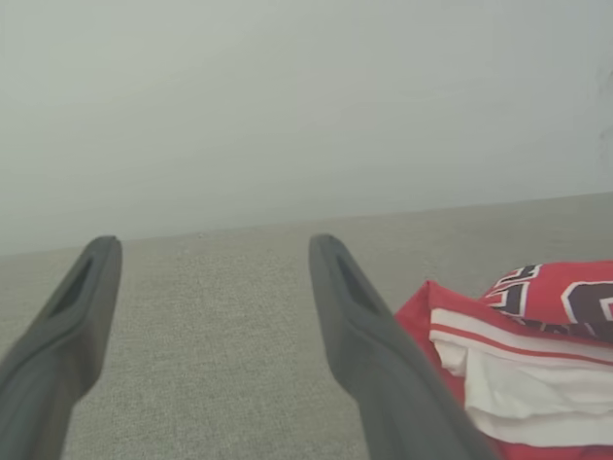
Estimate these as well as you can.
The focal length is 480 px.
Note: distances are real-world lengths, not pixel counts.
Straight-line distance, the spot at column 480, row 120 to the spot at column 22, row 422: 74 cm.
The z-distance from the camera to the spot at column 457, row 268 is 41 cm.
distance from the spot at column 484, row 187 to the spot at column 95, row 88 is roughly 58 cm
Of the spot at column 22, row 422 and the spot at column 95, row 88, the one in front from the camera's view is the spot at column 22, row 422.
From the look of it, the spot at column 484, row 187 is 77 cm from the camera.
